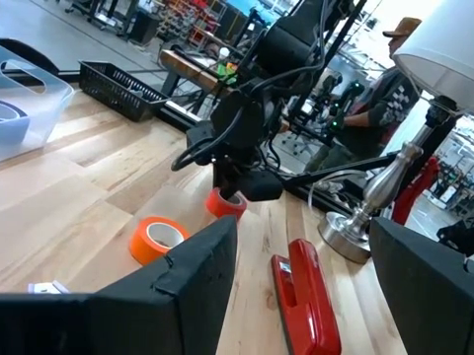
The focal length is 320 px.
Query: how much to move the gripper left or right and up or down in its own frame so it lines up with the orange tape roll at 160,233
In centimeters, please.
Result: It's 14.3 centimeters to the left and 12.6 centimeters down in the gripper's frame.
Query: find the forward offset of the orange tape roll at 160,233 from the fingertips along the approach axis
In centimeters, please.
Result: 22.5 centimeters or so.
